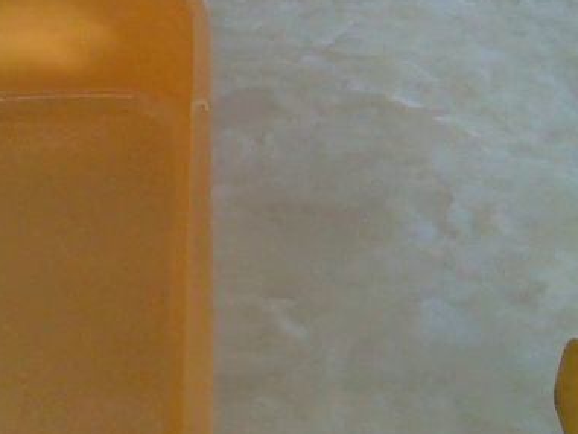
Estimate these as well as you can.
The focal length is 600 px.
What side-to-side motion aligns the claw with the orange tray near (3, 200)? Measure in millimeters. -> left by 97
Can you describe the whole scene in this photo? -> An orange plastic tray, only partly in view, sits at the left on a pale, marbled surface. Most of the surface to its right is bare. A bit of something yellow with a curved edge pokes in at the lower right.
Tool tip moves 58 millimeters along its heading. Still short of the orange tray near (3, 200) afterwards? Yes or no? -> Yes
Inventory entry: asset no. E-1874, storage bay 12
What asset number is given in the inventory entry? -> E-1874
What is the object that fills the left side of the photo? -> It is an orange plastic tray with raised sides.
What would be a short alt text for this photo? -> Orange tray on a pale marbled surface
